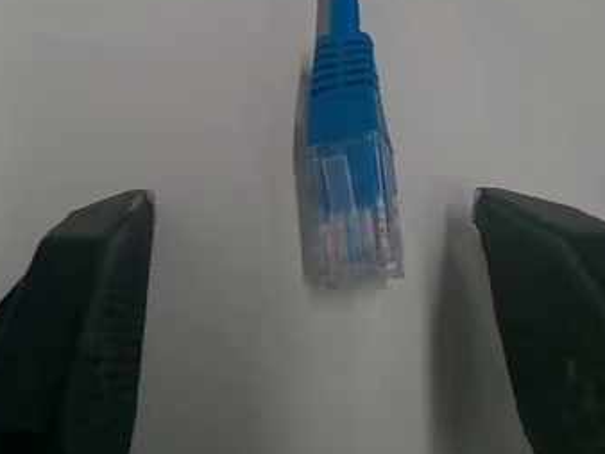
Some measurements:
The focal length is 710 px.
| foreground pick, point (582, 263) vs point (394, 363) | Point (582, 263) |
| depth at point (135, 190) | 4 in |
| more distant of point (244, 202) / point (102, 319) | Point (244, 202) |
| farther from viewpoint point (36, 299) vs point (453, 424) | Point (453, 424) |
